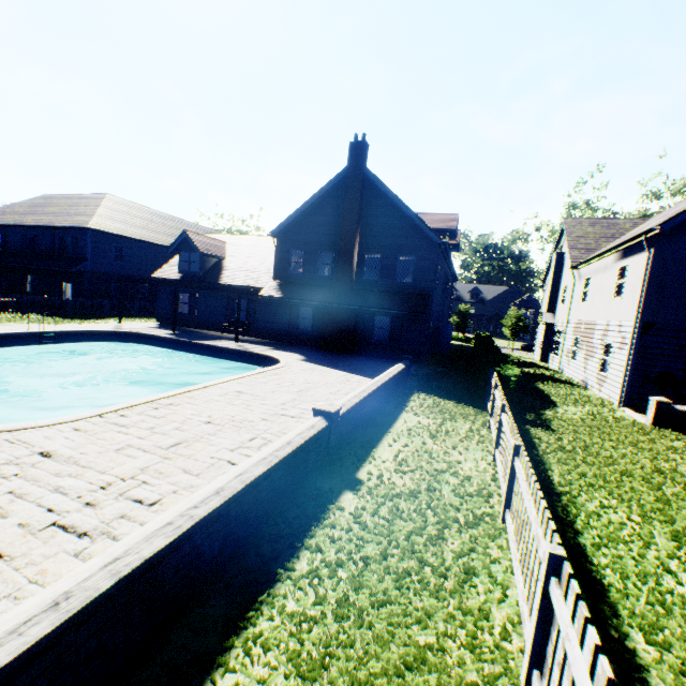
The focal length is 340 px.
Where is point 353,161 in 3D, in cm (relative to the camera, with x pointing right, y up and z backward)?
(58, 1040, -1964)

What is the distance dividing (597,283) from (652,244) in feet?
18.2

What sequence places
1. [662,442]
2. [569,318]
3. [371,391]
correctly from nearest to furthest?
[371,391] → [662,442] → [569,318]

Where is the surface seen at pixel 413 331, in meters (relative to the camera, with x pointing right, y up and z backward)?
(4.04, 0.65, -19.72)

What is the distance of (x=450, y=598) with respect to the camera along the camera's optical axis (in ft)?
12.1

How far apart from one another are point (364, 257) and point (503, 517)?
17.1m

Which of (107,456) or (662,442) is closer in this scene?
(107,456)

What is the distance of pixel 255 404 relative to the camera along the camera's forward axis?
366 inches

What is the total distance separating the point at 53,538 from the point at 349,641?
11.3 feet

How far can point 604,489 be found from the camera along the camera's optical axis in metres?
6.55

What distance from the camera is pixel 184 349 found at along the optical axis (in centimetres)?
1922

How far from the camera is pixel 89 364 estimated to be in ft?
63.6

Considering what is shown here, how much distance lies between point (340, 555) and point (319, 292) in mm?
17765

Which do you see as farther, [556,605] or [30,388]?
[30,388]

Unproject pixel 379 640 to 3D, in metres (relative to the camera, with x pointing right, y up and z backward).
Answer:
(0.33, -2.68, -3.09)

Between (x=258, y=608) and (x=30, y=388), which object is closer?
(x=258, y=608)

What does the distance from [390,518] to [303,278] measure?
18503 mm

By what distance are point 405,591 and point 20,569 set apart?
12.8ft

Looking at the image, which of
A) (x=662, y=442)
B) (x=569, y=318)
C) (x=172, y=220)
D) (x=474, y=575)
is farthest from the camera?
(x=172, y=220)

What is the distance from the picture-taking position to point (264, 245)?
1067 inches

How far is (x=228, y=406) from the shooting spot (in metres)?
8.90

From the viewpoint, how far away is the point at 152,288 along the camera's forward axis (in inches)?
1363

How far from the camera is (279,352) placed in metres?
18.6
